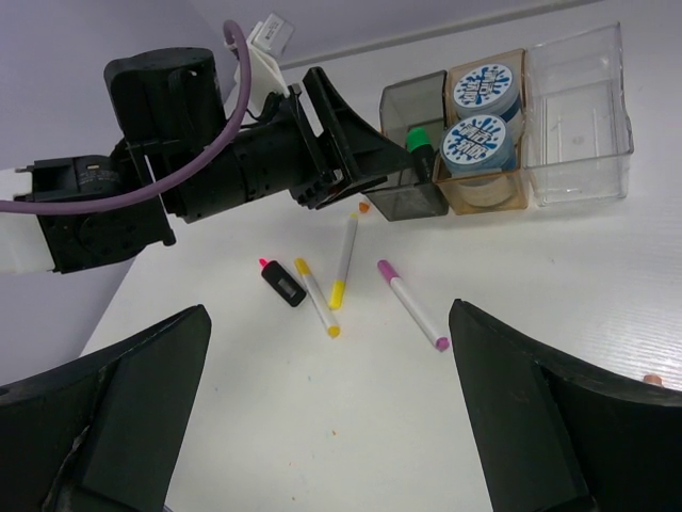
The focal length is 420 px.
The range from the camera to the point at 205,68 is 266 mm.
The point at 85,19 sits 659 mm from the camera.
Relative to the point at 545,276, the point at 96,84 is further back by 310 mm.
